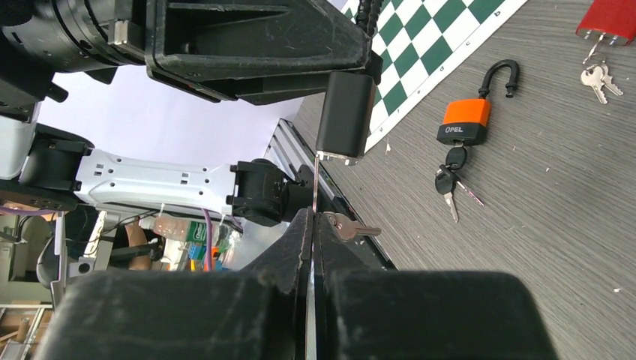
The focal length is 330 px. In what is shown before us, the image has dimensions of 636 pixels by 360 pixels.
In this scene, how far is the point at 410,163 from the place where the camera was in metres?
0.39

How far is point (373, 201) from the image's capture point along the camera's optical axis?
0.43m

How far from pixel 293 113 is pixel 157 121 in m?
0.29

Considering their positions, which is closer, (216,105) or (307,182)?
(307,182)

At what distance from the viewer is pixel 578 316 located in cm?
22.3

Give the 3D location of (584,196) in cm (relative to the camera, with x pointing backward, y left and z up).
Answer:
(-23.5, -19.4, -1.1)

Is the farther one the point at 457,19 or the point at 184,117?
the point at 184,117

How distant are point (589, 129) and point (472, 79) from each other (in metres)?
0.13

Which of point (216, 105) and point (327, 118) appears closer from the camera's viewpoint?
point (327, 118)

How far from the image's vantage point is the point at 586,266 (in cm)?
22.5

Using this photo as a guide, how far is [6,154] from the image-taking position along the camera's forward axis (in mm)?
320

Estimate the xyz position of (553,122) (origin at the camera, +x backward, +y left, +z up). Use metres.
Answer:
(-0.263, -0.192, 0.048)

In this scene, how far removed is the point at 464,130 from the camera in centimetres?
30.8

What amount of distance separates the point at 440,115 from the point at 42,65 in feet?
1.15

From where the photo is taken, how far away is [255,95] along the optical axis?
0.17 meters

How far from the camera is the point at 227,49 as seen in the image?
0.13m

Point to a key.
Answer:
(316,187)

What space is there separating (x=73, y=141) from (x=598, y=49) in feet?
1.83

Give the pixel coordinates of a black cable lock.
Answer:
(345, 112)
